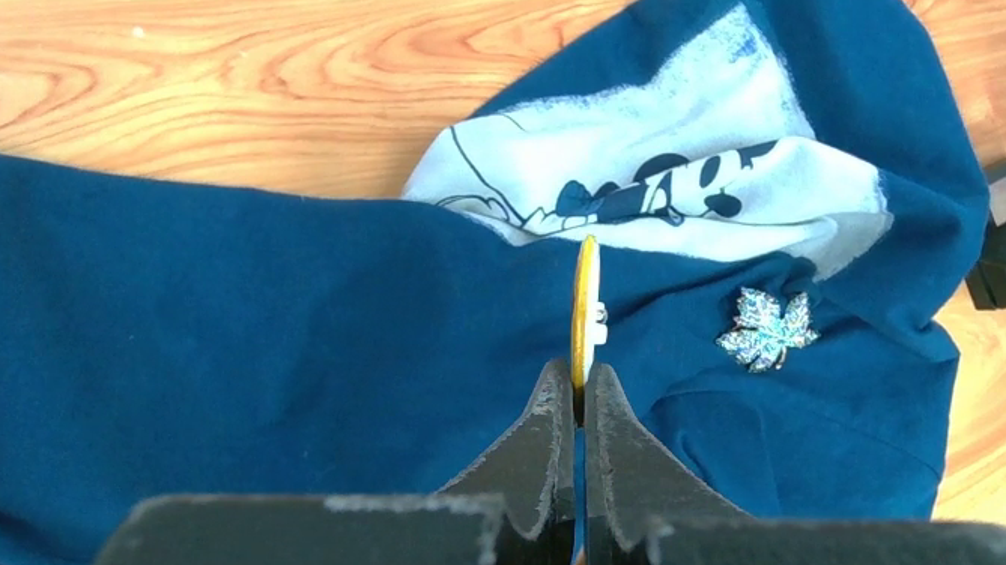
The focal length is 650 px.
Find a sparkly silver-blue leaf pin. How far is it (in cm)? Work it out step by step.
Position in the image: (767, 331)
Opposite edges: (729, 328), (819, 335)
Apparent span = √((819 - 729)² + (335 - 328)²) = 90 px
True span ≈ 3.8 cm
Depth = focal length × true span / apparent span = 650 × 3.8 / 90 = 27.4 cm
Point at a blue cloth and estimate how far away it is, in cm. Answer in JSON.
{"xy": [239, 340], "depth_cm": 19.1}
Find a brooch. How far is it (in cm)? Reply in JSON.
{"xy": [587, 296], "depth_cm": 13.6}
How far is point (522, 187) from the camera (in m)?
0.23
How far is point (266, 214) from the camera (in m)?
0.20
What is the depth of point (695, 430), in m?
0.23
